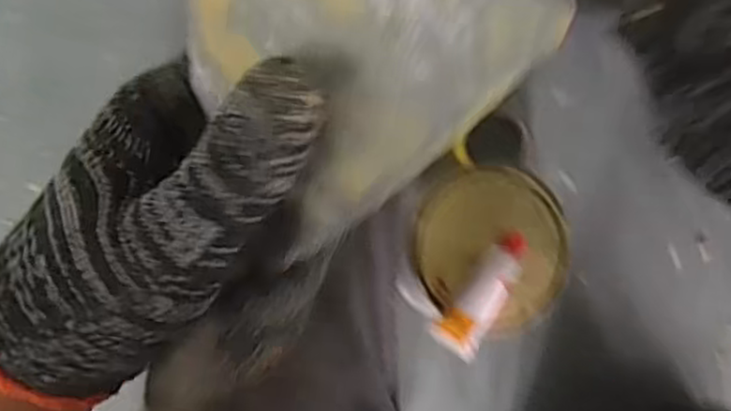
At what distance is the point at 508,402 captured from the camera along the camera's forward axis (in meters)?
0.837

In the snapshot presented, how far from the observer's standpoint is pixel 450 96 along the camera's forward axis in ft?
0.521

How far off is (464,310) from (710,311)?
35.3 cm

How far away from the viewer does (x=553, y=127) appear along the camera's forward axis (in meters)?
0.859

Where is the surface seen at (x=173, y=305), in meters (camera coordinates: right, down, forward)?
(-0.050, 0.026, 0.193)

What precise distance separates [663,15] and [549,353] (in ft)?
1.971

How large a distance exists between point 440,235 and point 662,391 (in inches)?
11.28

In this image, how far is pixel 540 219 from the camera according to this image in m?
0.710

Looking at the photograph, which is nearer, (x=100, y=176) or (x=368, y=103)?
(x=368, y=103)

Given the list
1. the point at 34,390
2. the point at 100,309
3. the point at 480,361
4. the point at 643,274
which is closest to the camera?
the point at 100,309

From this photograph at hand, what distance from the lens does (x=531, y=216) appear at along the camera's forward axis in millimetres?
710

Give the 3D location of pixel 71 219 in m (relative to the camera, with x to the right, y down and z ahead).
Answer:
(-0.078, 0.004, 0.194)

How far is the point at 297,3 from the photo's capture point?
171mm

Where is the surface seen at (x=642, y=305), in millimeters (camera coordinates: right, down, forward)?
(349, 126, 929)

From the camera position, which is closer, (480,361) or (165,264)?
(165,264)

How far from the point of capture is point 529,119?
2.810 feet

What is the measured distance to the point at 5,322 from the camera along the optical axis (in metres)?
0.203

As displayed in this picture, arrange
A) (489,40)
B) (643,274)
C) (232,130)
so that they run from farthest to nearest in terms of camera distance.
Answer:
1. (643,274)
2. (232,130)
3. (489,40)

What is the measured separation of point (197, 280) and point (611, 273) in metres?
0.853

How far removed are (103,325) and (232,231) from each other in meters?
0.045

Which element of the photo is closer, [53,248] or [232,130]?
[232,130]

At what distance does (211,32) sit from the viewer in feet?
0.608

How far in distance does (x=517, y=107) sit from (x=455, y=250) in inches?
9.52
